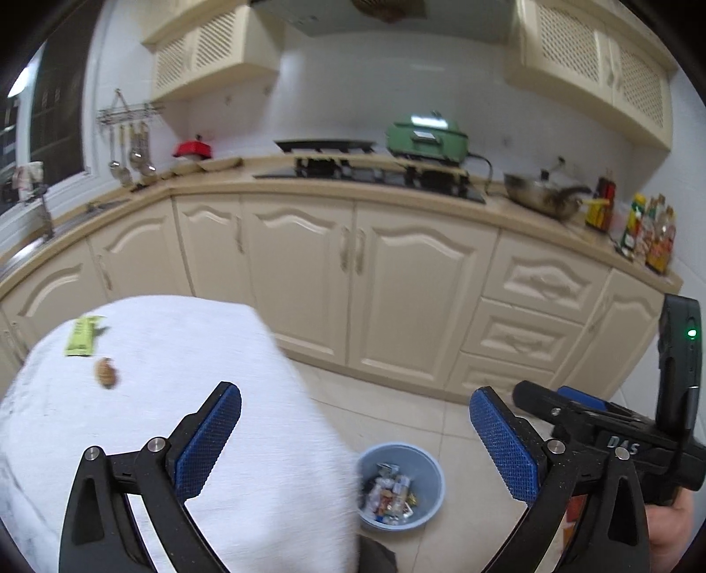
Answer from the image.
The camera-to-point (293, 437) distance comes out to 21.0 cm.
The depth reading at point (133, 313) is 32.8 cm.
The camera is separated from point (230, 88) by 105.3 cm.
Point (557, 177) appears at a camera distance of 93.3 cm.
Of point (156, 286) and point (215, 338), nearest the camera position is point (215, 338).
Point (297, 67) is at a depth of 95.5 cm.
